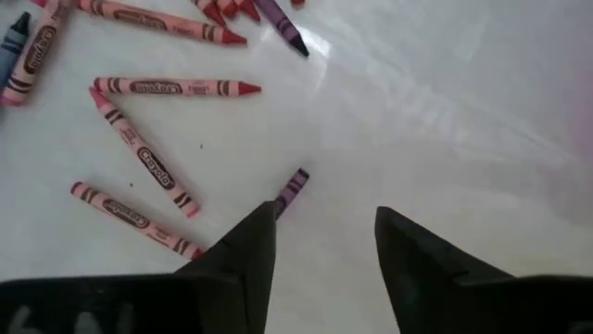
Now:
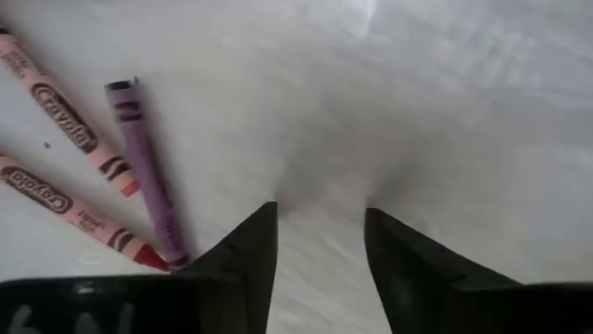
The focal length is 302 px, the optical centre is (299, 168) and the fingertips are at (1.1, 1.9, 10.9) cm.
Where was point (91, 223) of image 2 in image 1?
[163, 233]
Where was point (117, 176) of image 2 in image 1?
[185, 205]
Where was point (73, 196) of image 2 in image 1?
[150, 218]
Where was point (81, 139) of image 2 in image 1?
[165, 181]
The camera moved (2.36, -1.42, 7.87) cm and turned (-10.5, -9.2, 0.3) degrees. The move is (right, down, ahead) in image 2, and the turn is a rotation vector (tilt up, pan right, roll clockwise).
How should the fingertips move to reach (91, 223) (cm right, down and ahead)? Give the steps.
Same point in image 1: (163, 233)
Lens distortion: small
Corrected for the turn = (163, 233) rotated by (10.5, 9.2, -0.3) degrees = (220, 175)
Shift in x = 220 - 91 = 129 px
Pixels from centre = 220 - 299 = -79 px
Depth = (focal length · move right - pixels from centre · move ahead) / shift = (302 · 2.36 - (-79) · 7.87) / 129 = (712.72 - (-621.73)) / 129 = 1334.45 / 129 = 10.3 cm
Right of the camera = (x - centre x) · depth / focal length = (91 - 299) · 10.3 / 302 = -7.1 cm
Down from the camera = (y - centre y) · depth / focal length = (223 - 168) · 10.3 / 302 = 1.9 cm
From the fingertips = (right, down, depth) - fingertips = (-7.1, 1.9, 10.3) - (1.1, 1.9, 10.9) = (-8.2, 0.0, -0.6) cm
Between the fingers? no
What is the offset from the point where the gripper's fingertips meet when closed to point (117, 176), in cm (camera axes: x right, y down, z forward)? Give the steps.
Same point in image 1: (185, 205)
Lens distortion: small
Corrected for the turn = (185, 205) rotated by (10.5, 9.2, -0.3) degrees = (238, 149)
Shift in x = 238 - 117 = 121 px
Pixels from centre = 238 - 299 = -61 px
Depth = (focal length · move right - pixels from centre · move ahead) / shift = (302 · 2.36 - (-61) · 7.87) / 121 = (712.72 - (-480.07)) / 121 = 1192.79 / 121 = 9.9 cm
Right of the camera = (x - centre x) · depth / focal length = (117 - 299) · 9.9 / 302 = -6.0 cm
Down from the camera = (y - centre y) · depth / focal length = (176 - 168) · 9.9 / 302 = 0.3 cm
From the fingertips = (right, down, depth) - fingertips = (-6.0, 0.3, 9.9) - (1.1, 1.9, 10.9) = (-7.1, -1.6, -1.0) cm
Between the fingers? no
